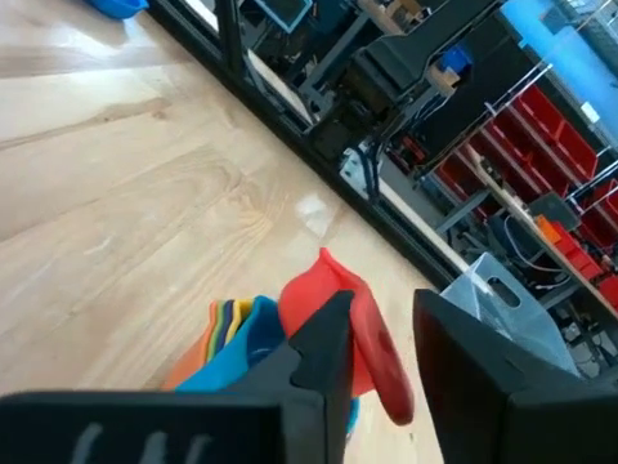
At what distance from the camera does the point at (314, 56) appear?
Answer:
about 7.9 feet
Give the depth of the point at (343, 49) relative to the camera.
Answer:
about 7.8 feet
i need the depth for the point at (300, 258)
Answer:
about 1.2 feet
Estimate the real-world distance between the point at (343, 49) and the point at (300, 258).
Answer:
about 7.6 feet
distance from the point at (518, 116) to the point at (540, 261)?
Answer:
about 4.1 feet
